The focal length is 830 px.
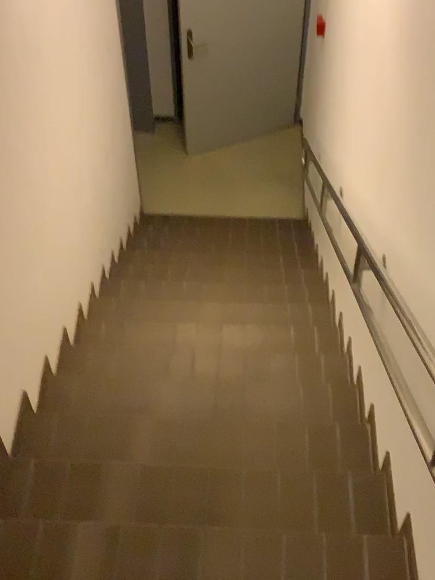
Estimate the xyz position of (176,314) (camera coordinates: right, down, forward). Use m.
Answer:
(-0.19, 0.11, 3.91)

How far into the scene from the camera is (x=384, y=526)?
230 cm

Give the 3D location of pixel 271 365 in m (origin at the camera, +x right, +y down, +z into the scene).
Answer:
(0.22, 0.30, 3.36)

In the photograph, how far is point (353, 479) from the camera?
2.54 meters

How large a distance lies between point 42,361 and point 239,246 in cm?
211

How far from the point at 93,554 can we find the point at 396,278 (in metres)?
1.17

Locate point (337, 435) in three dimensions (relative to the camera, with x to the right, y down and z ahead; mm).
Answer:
(408, 496, 2802)

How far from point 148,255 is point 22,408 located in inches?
83.7

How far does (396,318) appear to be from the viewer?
2.37 metres

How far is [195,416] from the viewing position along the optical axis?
9.59 ft

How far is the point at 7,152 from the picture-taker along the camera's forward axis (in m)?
2.59

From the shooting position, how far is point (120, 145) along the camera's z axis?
4770 mm

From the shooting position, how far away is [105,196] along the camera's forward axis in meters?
4.31

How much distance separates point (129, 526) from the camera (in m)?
2.26

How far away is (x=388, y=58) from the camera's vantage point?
2767mm
